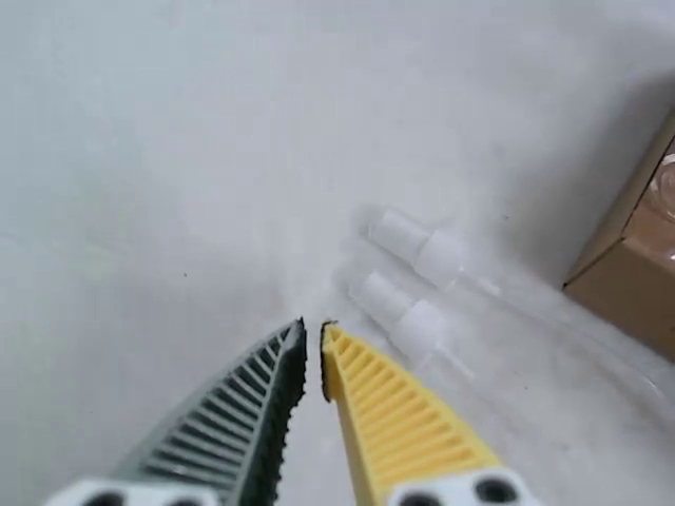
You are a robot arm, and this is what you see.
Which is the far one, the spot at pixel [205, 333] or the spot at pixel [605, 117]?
The spot at pixel [605, 117]
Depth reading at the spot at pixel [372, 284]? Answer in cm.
19.0 centimeters
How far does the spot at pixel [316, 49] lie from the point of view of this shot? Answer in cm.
23.4 centimeters
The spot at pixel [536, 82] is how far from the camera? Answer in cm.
22.3 centimeters
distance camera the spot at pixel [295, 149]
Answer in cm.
21.4 centimeters
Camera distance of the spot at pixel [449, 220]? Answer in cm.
20.0 centimeters
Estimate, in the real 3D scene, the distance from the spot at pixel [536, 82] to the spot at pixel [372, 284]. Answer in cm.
12.5 centimeters
